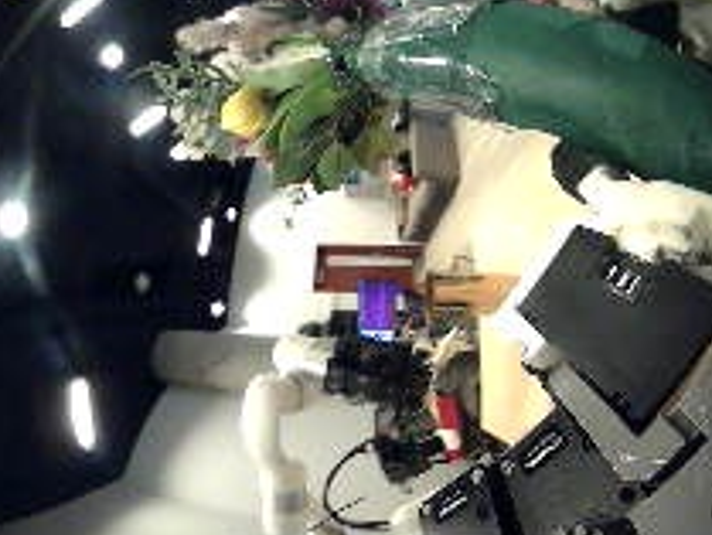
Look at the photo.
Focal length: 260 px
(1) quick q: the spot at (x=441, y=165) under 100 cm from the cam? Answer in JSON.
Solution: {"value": false}
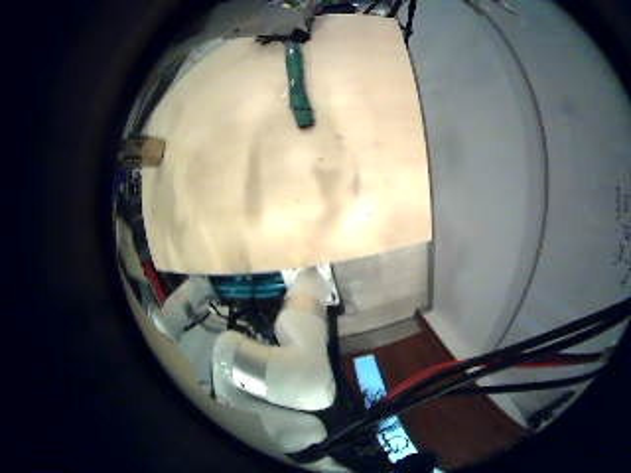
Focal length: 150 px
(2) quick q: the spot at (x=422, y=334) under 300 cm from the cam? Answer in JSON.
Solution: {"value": true}
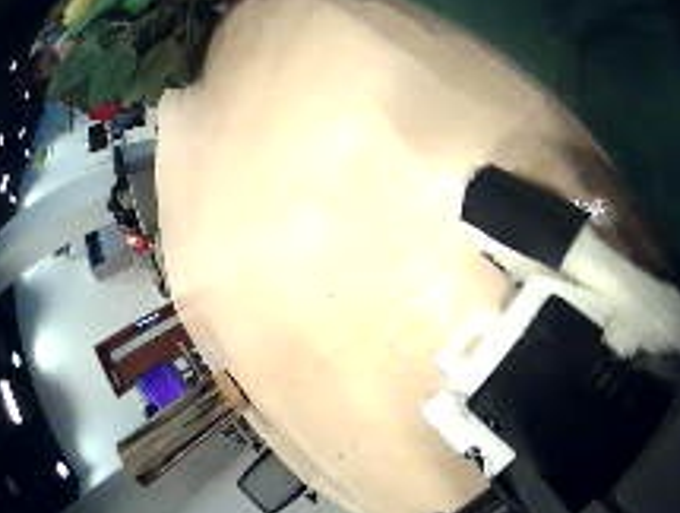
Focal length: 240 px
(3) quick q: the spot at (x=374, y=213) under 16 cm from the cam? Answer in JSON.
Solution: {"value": true}
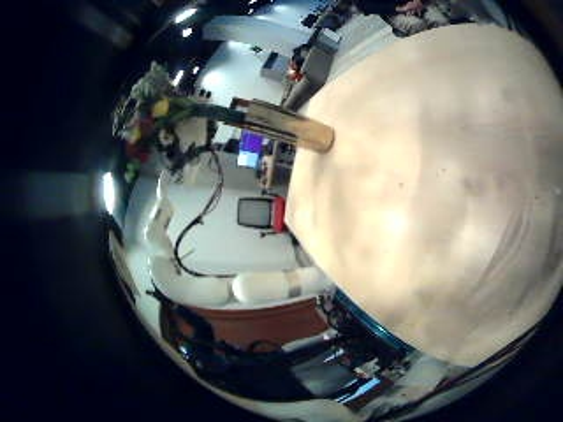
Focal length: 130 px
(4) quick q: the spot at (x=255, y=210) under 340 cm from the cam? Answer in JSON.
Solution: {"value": true}
